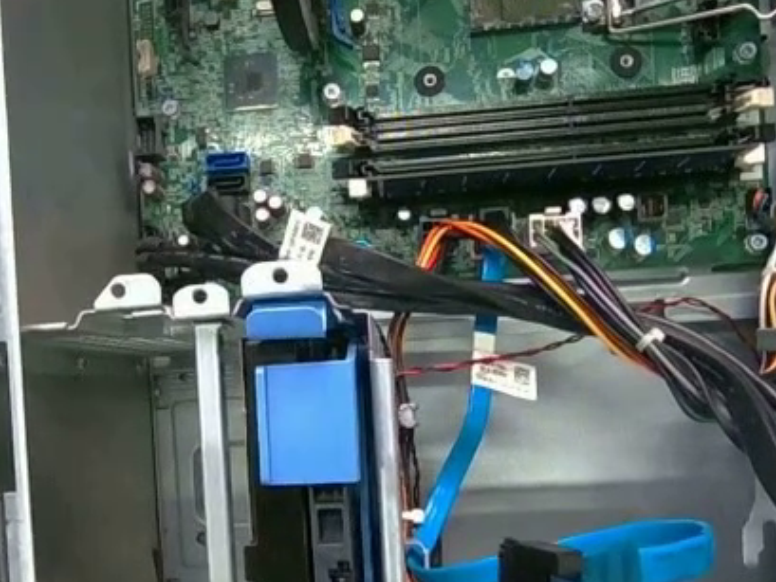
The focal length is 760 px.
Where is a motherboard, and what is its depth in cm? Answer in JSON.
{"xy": [393, 78], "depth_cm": 29.9}
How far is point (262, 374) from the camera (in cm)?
16.1
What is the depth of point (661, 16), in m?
0.285
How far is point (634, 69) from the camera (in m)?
0.287
